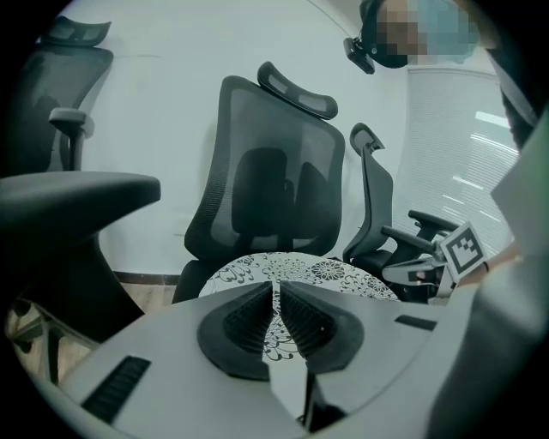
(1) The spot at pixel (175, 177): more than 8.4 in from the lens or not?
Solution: Yes.
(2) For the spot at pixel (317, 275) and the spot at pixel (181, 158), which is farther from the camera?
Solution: spot at pixel (181, 158)
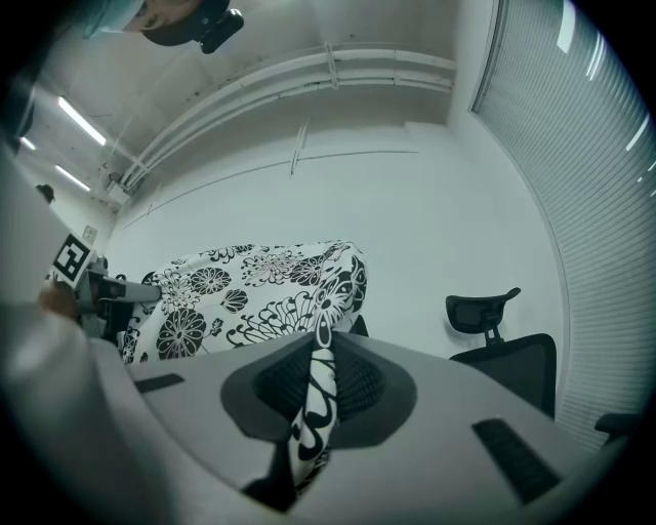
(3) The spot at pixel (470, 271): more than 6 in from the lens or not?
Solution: Yes.
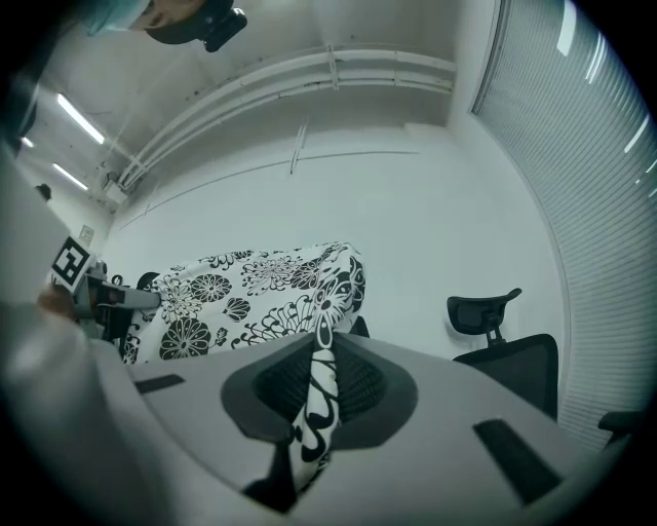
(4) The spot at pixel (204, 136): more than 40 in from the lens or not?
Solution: No.
